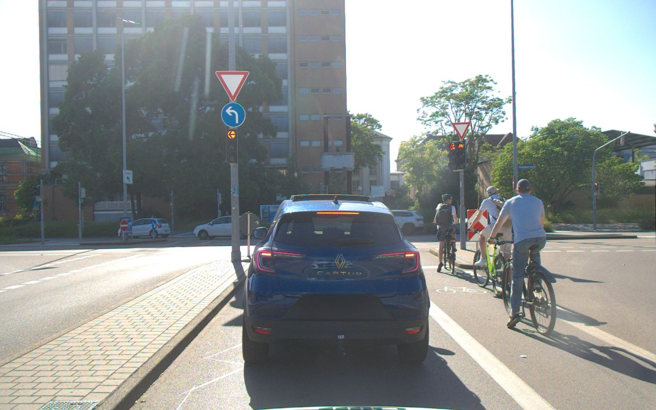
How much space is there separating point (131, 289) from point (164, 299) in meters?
2.26

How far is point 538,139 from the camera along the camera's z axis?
4417cm

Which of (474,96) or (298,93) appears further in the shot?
(298,93)

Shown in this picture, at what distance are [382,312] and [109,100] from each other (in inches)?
1961

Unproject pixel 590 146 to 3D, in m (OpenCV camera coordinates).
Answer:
(19.32, -3.93, 41.40)

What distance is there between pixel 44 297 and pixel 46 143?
253 feet

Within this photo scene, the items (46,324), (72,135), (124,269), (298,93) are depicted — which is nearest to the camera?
(46,324)

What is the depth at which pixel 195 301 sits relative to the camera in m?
8.03

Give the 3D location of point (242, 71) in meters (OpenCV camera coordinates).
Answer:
(-2.29, -3.13, 13.90)

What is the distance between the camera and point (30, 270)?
1478 cm

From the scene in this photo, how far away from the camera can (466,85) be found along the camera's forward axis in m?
67.9

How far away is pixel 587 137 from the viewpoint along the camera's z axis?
137ft

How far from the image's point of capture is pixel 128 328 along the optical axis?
6278mm

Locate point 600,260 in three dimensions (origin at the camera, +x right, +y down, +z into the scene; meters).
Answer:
(7.08, 1.48, 14.63)

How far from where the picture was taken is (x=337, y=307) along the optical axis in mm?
4785

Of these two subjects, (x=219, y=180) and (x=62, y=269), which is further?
(x=219, y=180)

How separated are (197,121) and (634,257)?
136 feet

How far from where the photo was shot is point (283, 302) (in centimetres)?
483

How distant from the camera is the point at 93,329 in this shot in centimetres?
622

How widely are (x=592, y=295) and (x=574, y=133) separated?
1463 inches

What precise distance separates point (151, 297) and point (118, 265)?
23.8 ft

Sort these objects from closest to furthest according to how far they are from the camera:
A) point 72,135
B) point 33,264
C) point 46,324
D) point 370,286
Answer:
point 370,286, point 46,324, point 33,264, point 72,135

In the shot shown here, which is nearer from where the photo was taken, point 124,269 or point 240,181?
point 124,269
